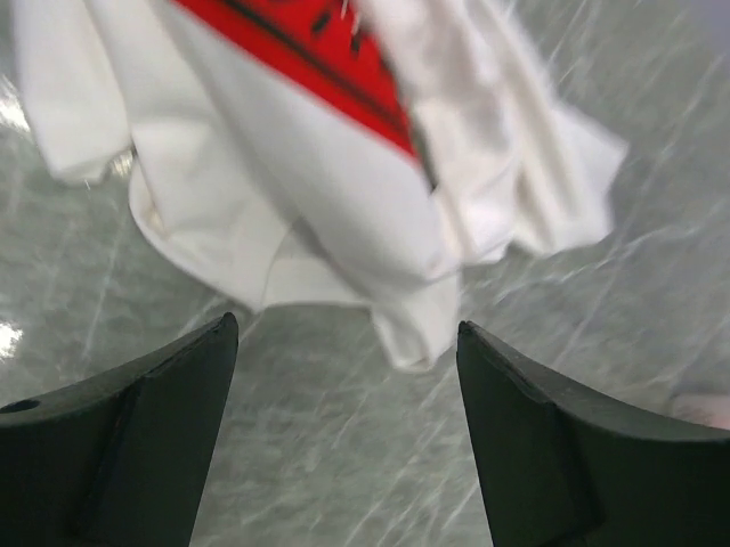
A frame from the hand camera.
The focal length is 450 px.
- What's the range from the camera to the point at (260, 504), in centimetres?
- Around 29 centimetres.
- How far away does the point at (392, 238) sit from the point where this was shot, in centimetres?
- Around 24 centimetres.
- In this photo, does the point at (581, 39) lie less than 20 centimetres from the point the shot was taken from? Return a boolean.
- False
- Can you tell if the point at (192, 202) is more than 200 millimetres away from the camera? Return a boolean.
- True
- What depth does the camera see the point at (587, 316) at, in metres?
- Around 0.45 metres.
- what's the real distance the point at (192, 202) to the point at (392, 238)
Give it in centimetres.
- Around 11 centimetres.
